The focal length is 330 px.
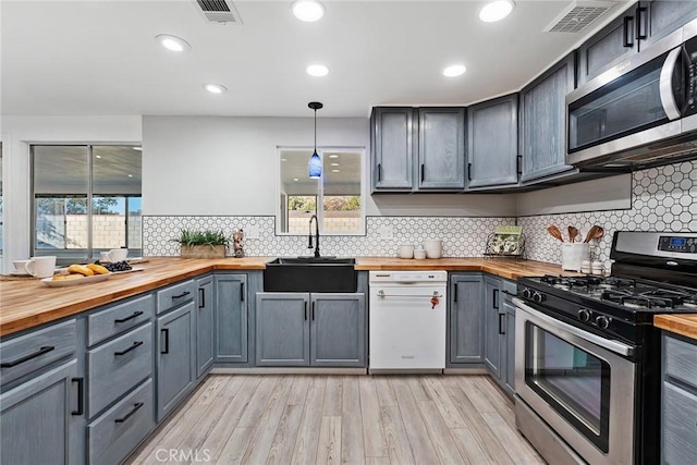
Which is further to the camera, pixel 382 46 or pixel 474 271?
pixel 474 271

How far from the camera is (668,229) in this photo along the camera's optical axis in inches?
70.5

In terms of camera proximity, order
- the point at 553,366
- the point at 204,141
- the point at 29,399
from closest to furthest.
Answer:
the point at 29,399 < the point at 553,366 < the point at 204,141

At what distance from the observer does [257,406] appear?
2.24 meters

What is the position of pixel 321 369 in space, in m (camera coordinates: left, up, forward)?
(0.22, -1.14, 2.70)

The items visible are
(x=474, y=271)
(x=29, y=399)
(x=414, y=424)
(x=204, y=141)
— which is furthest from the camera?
(x=204, y=141)

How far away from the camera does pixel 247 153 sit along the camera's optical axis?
3.38m

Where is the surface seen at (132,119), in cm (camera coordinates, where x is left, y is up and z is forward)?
(227, 119, 342)

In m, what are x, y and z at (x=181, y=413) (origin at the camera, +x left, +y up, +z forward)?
(1.11, -1.20, 2.16)

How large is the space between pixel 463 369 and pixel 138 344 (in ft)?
7.73

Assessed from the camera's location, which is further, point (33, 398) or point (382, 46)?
point (382, 46)

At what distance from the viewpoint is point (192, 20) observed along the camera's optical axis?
1803mm

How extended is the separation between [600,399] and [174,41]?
2.89 m

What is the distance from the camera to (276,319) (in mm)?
2686

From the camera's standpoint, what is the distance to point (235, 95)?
9.27 ft

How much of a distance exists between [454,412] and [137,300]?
206 cm

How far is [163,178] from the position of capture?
336 cm

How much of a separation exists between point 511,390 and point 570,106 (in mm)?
1841

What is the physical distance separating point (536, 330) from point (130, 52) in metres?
3.03

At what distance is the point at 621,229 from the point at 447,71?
1.58 meters

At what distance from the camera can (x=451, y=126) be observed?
3.00m

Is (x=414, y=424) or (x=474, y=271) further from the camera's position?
(x=474, y=271)

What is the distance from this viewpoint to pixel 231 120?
3371mm
